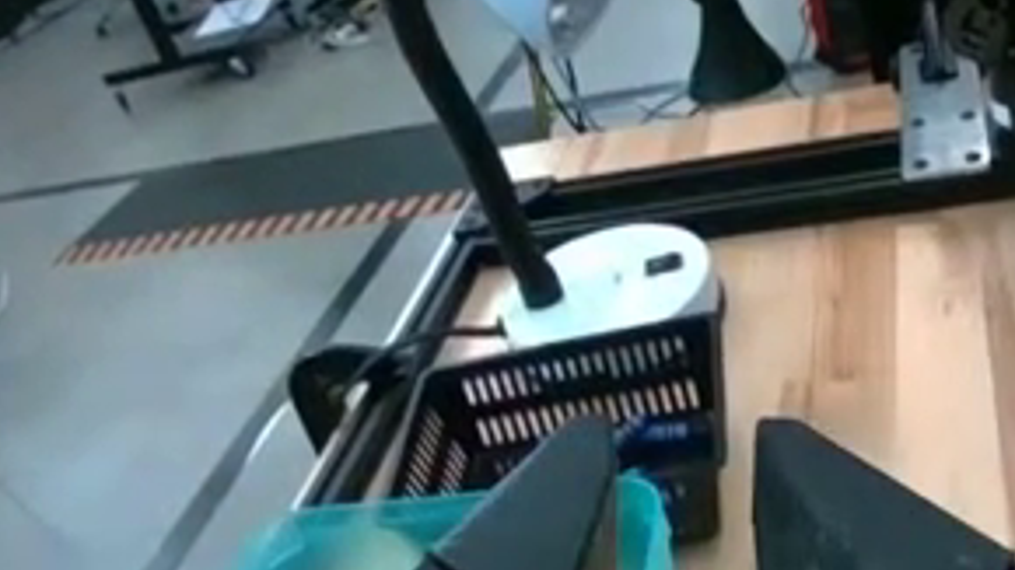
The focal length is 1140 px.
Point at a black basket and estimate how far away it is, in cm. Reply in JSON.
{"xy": [638, 379], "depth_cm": 56.3}
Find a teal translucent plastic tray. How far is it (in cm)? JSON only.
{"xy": [330, 561], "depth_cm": 49.6}
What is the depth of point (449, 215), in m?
2.826
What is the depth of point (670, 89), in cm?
306.0
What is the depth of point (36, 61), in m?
5.299
